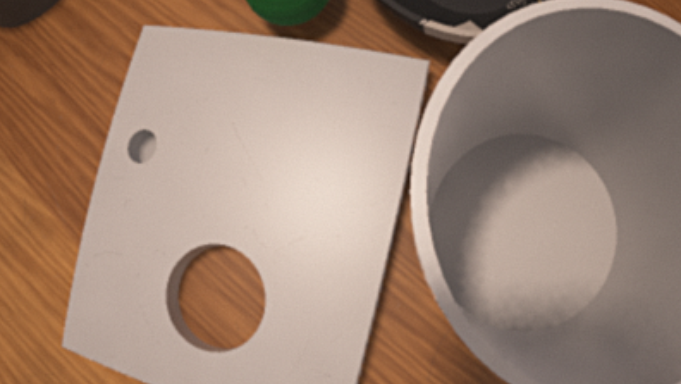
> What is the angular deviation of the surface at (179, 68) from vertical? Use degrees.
90 deg.
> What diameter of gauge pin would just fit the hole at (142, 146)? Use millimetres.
17 mm.
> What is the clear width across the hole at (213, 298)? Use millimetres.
48 mm.
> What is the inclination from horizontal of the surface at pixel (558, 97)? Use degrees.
88 deg.
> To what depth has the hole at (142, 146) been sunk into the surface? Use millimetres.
11 mm.
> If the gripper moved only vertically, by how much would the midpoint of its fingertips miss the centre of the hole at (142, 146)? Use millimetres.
135 mm.
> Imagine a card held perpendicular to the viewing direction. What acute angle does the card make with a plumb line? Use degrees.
78 deg.
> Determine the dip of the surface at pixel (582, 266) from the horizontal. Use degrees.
0 deg.
